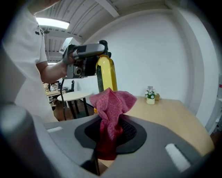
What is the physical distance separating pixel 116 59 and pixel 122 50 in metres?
0.21

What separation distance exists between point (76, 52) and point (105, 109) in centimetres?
16.4

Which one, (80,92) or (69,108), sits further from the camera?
(69,108)

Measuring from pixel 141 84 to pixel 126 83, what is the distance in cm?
26.3

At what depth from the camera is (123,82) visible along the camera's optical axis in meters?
1.02

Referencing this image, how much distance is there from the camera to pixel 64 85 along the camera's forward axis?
376.6cm

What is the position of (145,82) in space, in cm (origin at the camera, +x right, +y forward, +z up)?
(57.3, 78.6, 8.6)

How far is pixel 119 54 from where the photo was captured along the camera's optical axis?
3.156ft

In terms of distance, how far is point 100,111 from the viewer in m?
0.08

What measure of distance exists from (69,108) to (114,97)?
2812 millimetres

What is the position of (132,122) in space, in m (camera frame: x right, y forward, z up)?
(0.033, 0.069, -0.054)

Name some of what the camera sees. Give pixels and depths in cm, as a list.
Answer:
- bunched pink cloth [112,106]: 8.9 cm

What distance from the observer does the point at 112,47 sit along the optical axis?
39.76 inches

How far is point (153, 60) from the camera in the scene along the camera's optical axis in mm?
644

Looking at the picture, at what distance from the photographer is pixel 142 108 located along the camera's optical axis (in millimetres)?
505

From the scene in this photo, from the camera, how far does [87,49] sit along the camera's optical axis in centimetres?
10.7

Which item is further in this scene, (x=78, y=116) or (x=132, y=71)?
(x=78, y=116)

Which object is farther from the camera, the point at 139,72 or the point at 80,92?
the point at 80,92
